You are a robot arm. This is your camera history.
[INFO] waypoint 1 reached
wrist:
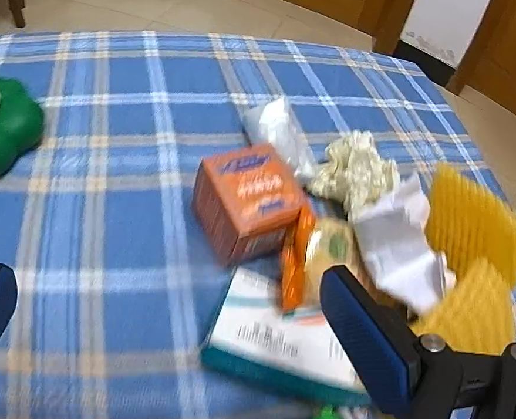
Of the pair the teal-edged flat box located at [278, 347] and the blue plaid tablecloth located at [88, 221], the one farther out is the blue plaid tablecloth.
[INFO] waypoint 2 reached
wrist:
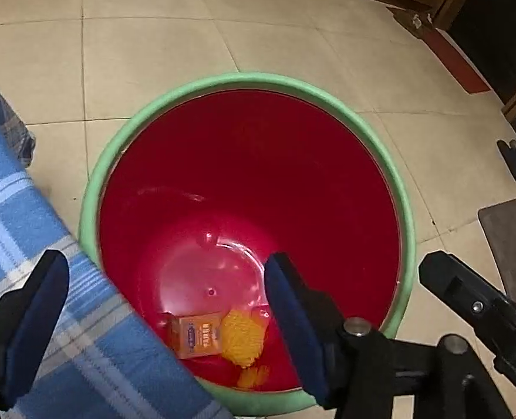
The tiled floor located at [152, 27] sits 110.7 centimetres from the camera.
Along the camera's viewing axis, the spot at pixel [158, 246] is 43.3 centimetres out.
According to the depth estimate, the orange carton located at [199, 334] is 39.6 centimetres from the camera.
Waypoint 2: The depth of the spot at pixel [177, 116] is 27.2 centimetres.
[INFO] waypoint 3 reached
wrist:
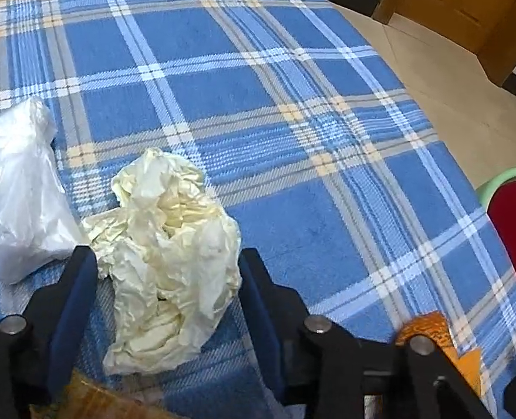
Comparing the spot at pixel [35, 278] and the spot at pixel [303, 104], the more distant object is the spot at pixel [303, 104].
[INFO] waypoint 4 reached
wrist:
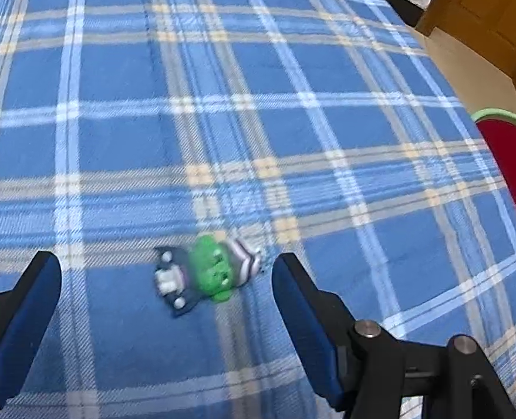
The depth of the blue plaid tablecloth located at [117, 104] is 18.7 centimetres.
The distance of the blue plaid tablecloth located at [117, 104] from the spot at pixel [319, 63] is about 15.5 centimetres.
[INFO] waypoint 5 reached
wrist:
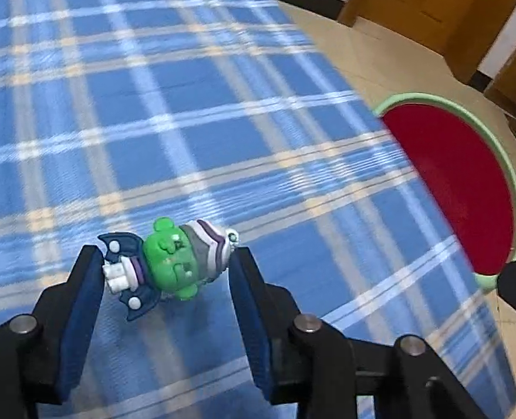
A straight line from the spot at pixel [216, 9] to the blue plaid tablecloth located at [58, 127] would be 21.3 centimetres long.
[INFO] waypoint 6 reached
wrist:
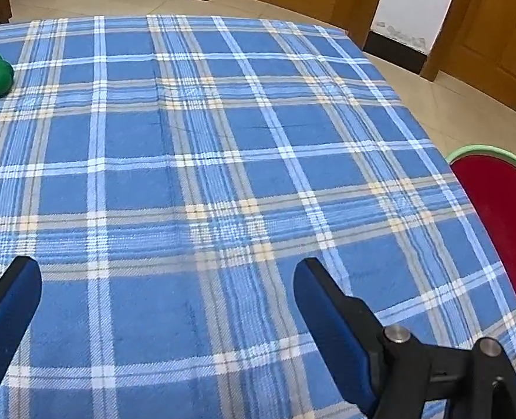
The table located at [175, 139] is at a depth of 27.9 centimetres.
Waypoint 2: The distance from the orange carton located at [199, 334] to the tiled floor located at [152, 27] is 109.3 centimetres.
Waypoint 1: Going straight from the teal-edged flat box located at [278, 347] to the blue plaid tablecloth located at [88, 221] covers 12.9 centimetres.
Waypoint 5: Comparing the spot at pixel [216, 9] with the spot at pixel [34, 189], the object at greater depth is the spot at pixel [216, 9].
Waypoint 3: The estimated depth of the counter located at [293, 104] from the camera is 20.4 centimetres.
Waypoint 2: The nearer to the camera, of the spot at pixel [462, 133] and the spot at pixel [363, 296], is the spot at pixel [363, 296].
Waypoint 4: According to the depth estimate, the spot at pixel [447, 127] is 27.3 centimetres from the camera.
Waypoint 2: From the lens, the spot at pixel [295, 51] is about 130.3 centimetres away.
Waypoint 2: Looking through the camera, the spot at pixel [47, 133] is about 77.7 centimetres away.
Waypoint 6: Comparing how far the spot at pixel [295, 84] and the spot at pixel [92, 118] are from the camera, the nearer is the spot at pixel [92, 118].
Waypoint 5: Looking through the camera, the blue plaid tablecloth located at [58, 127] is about 18.8 centimetres away.
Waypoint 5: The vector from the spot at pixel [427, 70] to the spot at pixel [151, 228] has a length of 208.3 centimetres.
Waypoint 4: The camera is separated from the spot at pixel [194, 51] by 22.5 centimetres.
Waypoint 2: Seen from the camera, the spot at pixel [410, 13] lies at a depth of 192.8 centimetres.
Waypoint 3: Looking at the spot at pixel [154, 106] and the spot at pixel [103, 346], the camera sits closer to the spot at pixel [103, 346].
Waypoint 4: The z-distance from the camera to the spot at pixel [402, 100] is 26.6 centimetres.
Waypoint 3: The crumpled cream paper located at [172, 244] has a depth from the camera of 9.8 centimetres.
